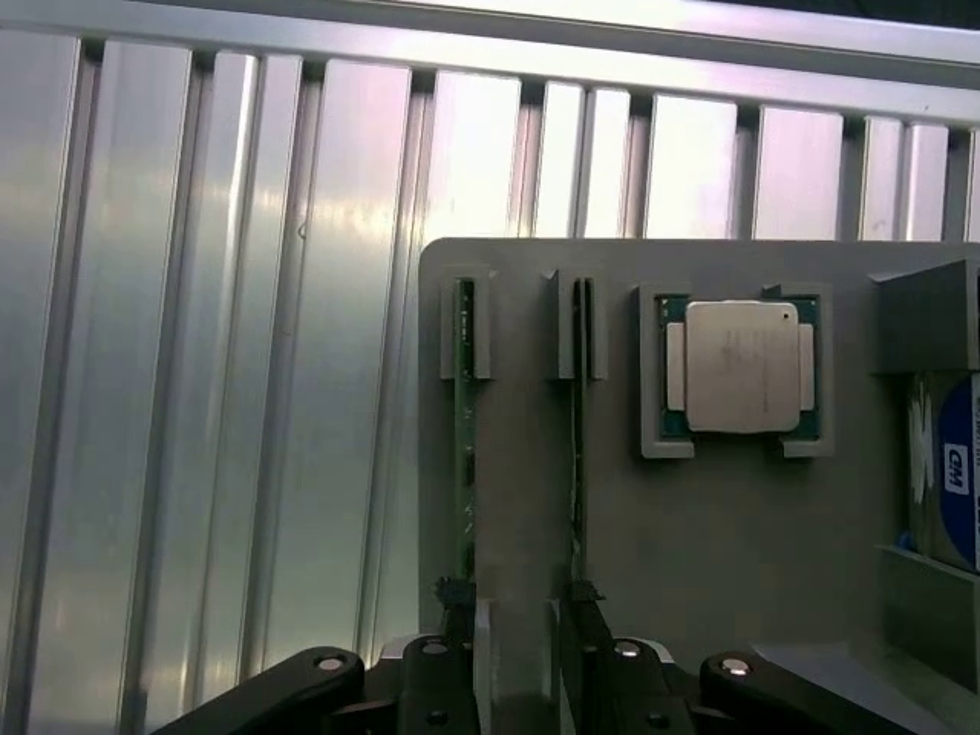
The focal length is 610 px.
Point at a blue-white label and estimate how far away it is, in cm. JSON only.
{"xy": [957, 437], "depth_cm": 18.3}
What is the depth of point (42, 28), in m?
0.21
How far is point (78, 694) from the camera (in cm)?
20.4
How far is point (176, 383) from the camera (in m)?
0.21
